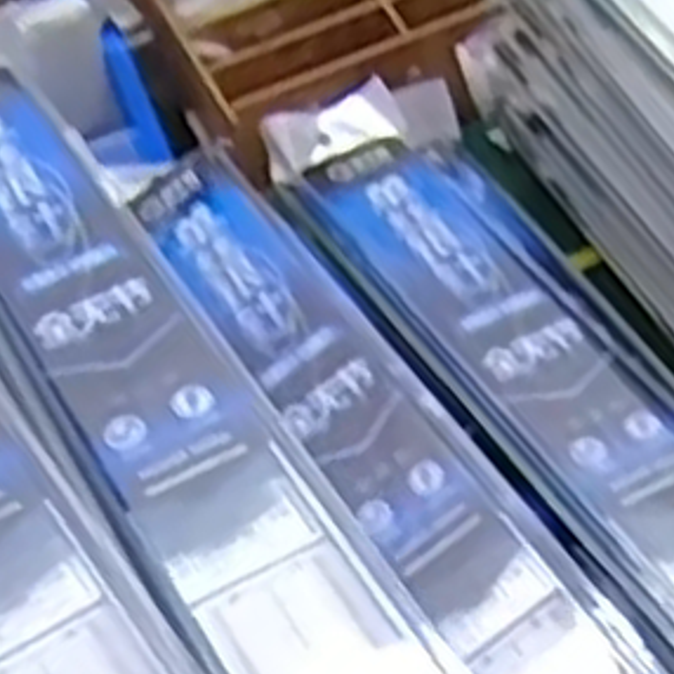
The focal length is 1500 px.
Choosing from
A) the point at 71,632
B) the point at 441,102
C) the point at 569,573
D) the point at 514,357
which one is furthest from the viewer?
the point at 441,102

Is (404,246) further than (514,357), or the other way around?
(404,246)

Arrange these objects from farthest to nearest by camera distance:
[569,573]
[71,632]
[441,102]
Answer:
1. [441,102]
2. [569,573]
3. [71,632]

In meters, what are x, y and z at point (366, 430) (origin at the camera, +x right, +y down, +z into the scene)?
(0.011, 0.036, 0.578)

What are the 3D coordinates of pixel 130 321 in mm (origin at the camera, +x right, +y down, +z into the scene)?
(-71, -5, 525)

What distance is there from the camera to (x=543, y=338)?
1.956 ft

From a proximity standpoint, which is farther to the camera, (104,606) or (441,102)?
(441,102)

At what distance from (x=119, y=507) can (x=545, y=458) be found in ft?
0.547

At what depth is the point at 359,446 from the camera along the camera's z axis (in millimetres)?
574

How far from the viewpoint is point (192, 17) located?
0.739 m

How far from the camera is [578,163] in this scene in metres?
0.647

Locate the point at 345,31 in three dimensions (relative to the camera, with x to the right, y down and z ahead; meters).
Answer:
(0.005, -0.149, 0.751)

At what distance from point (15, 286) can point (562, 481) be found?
0.682 feet

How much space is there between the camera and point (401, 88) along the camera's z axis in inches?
29.14

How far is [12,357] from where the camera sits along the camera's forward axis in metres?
0.520

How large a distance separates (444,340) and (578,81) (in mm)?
127

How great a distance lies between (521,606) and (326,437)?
106 mm

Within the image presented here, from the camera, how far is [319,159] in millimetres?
725

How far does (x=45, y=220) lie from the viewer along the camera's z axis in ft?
1.875

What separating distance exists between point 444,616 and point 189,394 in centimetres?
12.4

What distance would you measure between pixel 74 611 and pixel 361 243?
0.913 ft

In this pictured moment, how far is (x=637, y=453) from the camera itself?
1.779 feet
